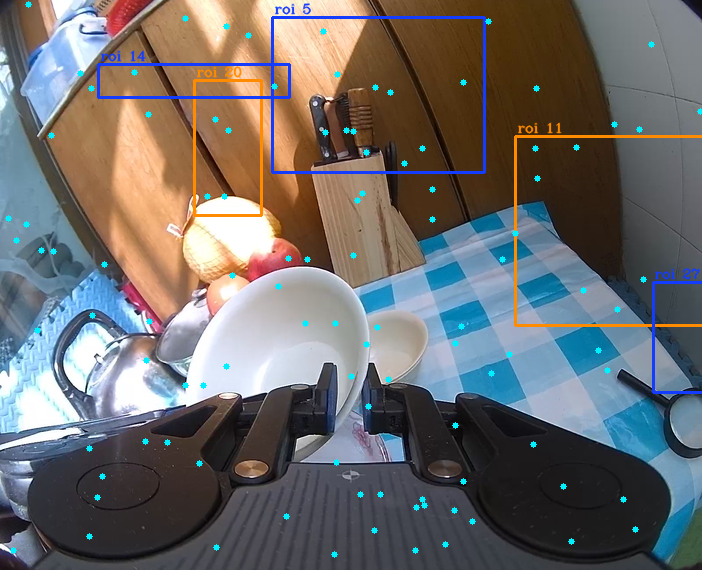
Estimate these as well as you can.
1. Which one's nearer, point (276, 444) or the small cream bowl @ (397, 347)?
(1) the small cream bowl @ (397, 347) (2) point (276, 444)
2
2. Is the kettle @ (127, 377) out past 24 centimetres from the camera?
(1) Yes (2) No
1
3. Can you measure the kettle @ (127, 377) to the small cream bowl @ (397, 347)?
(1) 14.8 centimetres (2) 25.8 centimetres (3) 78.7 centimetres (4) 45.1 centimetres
4
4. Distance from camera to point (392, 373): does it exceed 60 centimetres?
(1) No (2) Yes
1
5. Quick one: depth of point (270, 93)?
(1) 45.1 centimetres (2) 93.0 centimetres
1
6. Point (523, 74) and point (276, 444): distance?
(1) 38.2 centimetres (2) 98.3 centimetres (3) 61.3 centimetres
3
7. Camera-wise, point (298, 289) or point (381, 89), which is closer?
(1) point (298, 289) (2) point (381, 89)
1
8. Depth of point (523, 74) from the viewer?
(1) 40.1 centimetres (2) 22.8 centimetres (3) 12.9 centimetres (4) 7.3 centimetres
1
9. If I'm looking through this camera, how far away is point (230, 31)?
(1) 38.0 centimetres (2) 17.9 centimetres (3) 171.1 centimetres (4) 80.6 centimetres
1
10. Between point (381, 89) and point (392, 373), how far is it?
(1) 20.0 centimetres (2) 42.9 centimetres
2
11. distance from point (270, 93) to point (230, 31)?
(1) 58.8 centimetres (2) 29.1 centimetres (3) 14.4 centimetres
3
